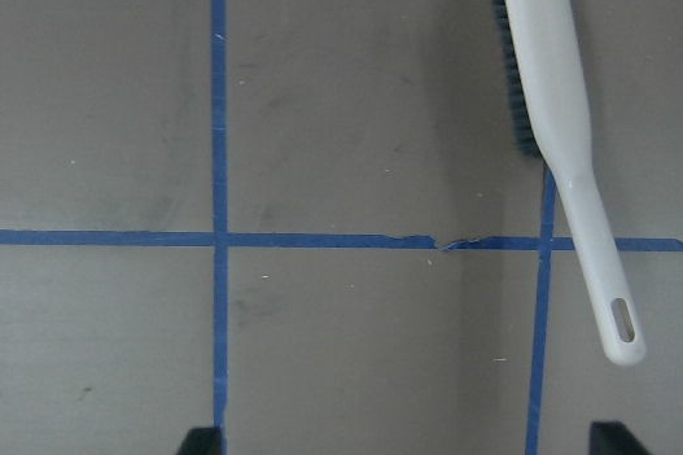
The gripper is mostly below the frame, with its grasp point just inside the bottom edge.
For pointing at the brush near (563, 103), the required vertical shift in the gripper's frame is up.
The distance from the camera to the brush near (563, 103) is 37.9cm.
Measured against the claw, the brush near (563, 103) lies right.
